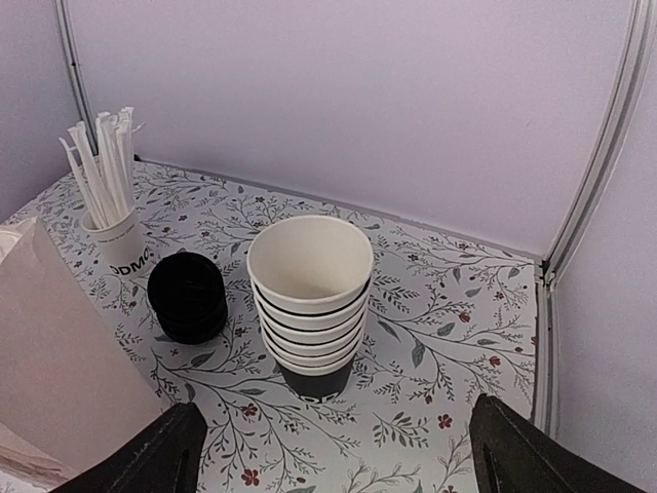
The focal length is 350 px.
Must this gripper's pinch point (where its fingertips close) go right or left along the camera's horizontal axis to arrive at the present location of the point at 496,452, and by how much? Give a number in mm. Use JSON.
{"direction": "right", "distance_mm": 44}

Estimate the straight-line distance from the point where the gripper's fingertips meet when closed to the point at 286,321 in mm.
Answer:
141

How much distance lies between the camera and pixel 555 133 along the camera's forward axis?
41.6 cm

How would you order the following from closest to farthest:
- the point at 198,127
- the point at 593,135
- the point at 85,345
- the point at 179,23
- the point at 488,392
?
1. the point at 85,345
2. the point at 488,392
3. the point at 593,135
4. the point at 179,23
5. the point at 198,127

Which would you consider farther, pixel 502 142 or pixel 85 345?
pixel 502 142

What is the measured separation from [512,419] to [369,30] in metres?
0.511

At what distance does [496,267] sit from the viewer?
502 millimetres

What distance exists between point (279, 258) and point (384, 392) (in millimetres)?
200

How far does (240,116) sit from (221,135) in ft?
0.236

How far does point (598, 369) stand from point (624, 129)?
31.2cm

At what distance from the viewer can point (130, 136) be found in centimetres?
39.2

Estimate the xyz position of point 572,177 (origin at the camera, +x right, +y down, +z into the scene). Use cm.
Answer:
(37.0, -10.3, 44.0)

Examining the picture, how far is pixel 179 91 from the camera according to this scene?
641 mm

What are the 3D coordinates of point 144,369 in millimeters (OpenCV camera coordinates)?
(-226, 152, 366)

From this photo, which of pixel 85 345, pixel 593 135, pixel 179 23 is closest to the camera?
pixel 85 345

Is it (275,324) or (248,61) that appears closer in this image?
(275,324)

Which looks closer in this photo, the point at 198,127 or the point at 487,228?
the point at 487,228

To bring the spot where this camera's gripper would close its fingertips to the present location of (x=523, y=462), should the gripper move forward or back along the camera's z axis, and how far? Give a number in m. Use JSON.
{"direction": "back", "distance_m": 0.032}

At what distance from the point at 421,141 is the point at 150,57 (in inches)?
23.20

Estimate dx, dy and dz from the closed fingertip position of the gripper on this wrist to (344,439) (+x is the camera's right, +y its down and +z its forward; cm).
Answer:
(1.3, 14.4, 22.2)

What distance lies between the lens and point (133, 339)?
1.304 feet

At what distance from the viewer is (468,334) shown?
0.411 metres

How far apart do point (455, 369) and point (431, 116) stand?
356 millimetres

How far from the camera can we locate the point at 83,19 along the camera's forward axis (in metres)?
0.601

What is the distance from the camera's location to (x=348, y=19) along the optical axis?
44.0cm

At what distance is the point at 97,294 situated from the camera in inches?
17.81

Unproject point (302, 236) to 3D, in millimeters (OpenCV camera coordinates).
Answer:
(-22, -6, 271)
